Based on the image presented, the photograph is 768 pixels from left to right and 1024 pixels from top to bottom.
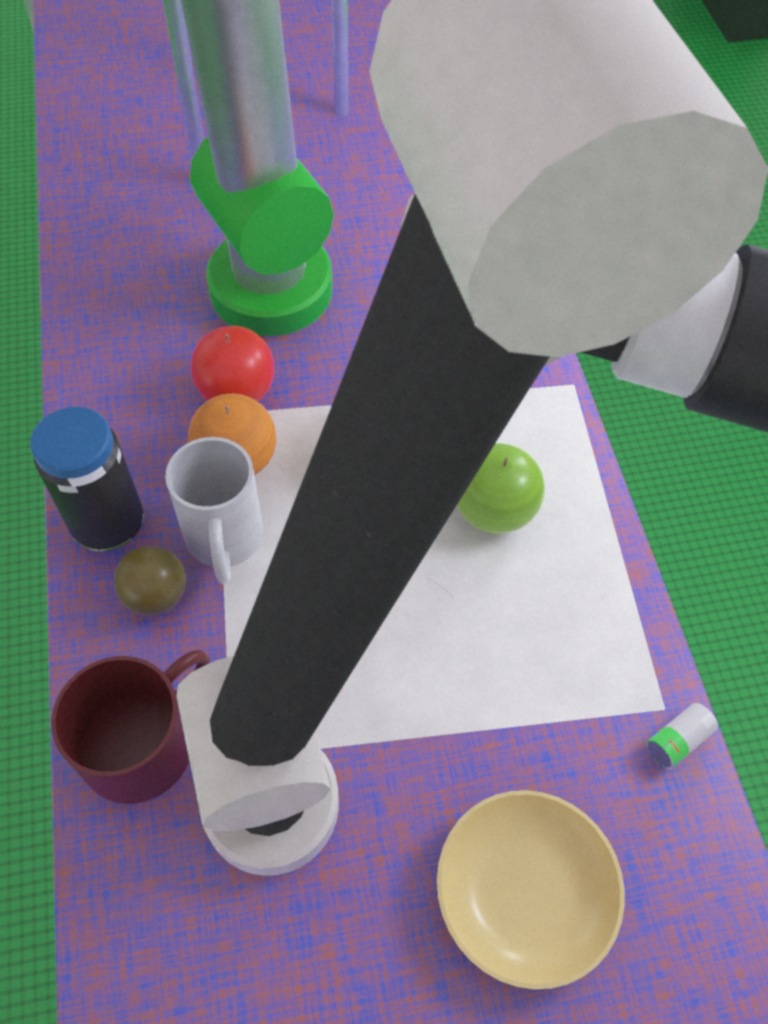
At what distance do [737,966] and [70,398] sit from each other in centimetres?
72.5

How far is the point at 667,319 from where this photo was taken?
0.441 metres

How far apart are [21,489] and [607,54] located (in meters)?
1.903

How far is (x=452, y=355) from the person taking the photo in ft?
0.909

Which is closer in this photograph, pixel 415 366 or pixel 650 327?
pixel 415 366

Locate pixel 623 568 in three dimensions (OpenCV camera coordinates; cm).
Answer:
(20.5, 4.8, 82.6)

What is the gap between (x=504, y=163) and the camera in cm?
21.2

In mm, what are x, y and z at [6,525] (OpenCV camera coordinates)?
(-746, 27, 1902)

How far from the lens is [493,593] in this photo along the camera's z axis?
811 mm

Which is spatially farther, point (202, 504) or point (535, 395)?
point (535, 395)

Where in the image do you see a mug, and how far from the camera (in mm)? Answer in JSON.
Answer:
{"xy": [214, 484], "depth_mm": 823}

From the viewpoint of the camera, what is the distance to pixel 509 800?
0.700m

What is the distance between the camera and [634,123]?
0.200 m

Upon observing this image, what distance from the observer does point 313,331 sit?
3.127 feet

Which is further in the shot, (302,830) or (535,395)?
(535,395)

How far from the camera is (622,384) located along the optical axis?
6.954 ft

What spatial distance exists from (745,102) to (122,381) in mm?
2336

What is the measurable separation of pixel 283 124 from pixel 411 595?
40.0cm
